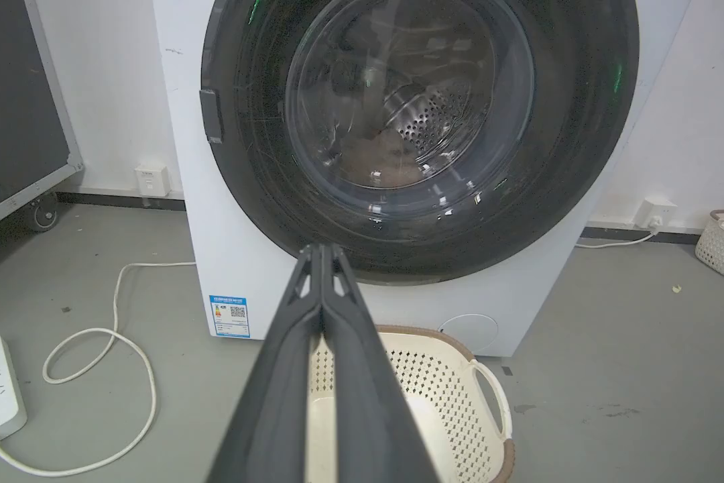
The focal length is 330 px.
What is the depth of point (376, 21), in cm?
38.4
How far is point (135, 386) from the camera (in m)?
0.597
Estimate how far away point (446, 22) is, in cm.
37.4
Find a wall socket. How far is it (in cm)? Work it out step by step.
Location: (657, 206)
Edges: (639, 207), (669, 221)
Size in the image = sqrt((669 - 639)^2 + (221 - 207)^2) = 33 px
True size: about 10.5 cm
Distance = focal length * true size / size in the image = 330 * 10.5 / 33 = 105.0 cm
